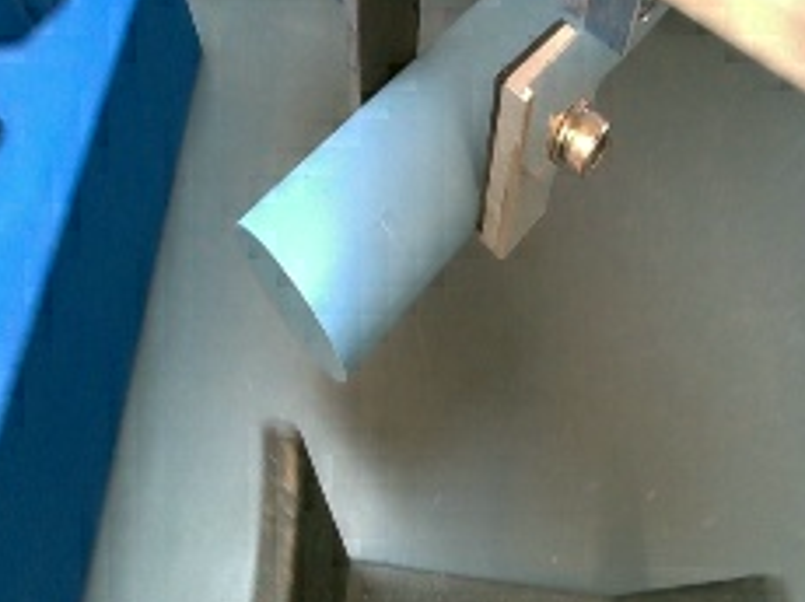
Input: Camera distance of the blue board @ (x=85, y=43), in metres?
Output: around 0.188m
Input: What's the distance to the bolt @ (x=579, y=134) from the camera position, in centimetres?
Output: around 12.1cm
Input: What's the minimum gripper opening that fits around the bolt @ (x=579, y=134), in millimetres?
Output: around 12mm
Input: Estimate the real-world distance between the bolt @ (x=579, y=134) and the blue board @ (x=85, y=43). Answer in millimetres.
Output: around 167mm
